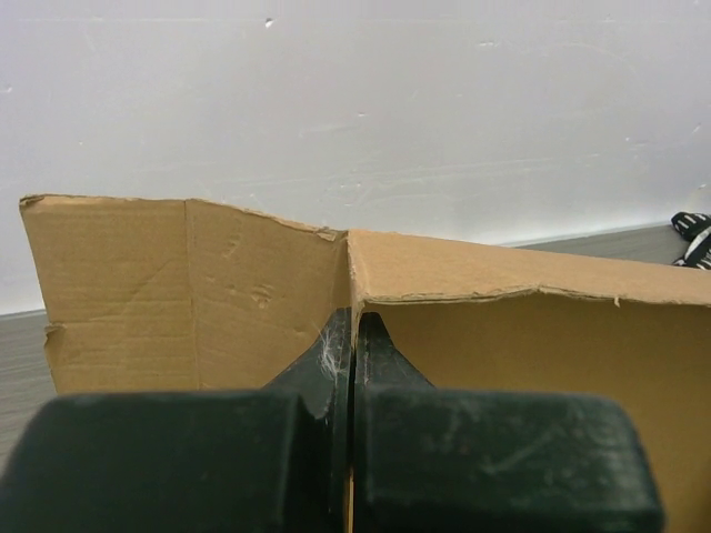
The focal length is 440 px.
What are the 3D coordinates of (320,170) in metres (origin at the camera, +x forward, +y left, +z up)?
(0.425, 0.035, 0.096)

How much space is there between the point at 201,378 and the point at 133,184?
248 mm

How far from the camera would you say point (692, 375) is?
19.0 centimetres

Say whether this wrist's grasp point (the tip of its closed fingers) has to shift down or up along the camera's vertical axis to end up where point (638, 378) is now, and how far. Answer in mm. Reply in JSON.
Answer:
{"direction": "down", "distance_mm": 31}

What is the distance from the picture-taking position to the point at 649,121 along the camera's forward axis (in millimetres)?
503

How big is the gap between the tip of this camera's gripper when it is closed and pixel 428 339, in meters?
0.042

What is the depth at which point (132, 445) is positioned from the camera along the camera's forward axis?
0.107ft

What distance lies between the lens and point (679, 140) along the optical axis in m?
0.532

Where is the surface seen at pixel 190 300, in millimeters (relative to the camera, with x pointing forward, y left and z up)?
(193, 74, -14)

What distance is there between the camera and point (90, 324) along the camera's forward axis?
0.190m

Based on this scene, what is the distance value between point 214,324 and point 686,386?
21.3 centimetres

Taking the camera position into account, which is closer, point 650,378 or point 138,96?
point 650,378

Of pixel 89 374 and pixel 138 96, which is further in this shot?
pixel 138 96

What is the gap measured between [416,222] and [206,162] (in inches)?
9.00

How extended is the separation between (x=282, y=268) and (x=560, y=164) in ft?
1.434

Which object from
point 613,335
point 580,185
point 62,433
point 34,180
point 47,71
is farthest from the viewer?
point 580,185

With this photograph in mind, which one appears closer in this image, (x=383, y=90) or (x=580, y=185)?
(x=383, y=90)

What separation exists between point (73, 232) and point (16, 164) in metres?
0.252

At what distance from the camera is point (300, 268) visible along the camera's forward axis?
174 mm

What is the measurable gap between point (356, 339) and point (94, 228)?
0.125 meters

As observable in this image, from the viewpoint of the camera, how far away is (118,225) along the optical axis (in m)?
0.175

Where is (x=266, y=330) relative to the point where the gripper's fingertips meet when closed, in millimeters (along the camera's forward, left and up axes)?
(41, 37, -10)

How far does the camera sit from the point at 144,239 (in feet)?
0.590

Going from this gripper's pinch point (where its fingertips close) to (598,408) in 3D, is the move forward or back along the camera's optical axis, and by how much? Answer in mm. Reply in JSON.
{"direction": "back", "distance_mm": 115}

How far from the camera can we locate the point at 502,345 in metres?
0.180

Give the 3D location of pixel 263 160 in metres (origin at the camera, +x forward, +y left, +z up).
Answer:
(0.405, 0.086, 0.100)

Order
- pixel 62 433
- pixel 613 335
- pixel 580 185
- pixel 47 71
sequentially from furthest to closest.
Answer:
pixel 580 185, pixel 47 71, pixel 613 335, pixel 62 433
